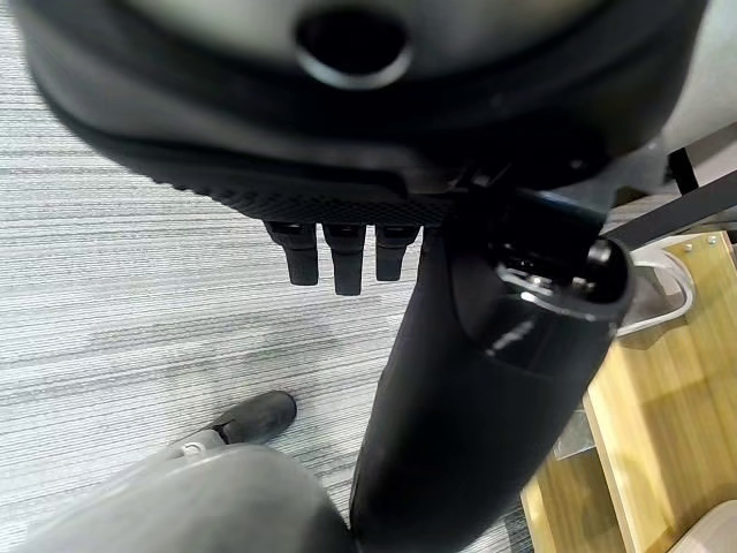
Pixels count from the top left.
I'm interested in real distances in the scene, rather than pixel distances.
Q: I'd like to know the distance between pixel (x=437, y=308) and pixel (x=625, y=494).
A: The distance of pixel (x=437, y=308) from pixel (x=625, y=494) is about 17.8 inches.
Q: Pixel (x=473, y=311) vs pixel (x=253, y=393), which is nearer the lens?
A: The nearer to the camera, of pixel (x=473, y=311) and pixel (x=253, y=393), is pixel (x=473, y=311).
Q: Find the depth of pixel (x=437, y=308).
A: Pixel (x=437, y=308) appears at a camera distance of 2.8 inches.
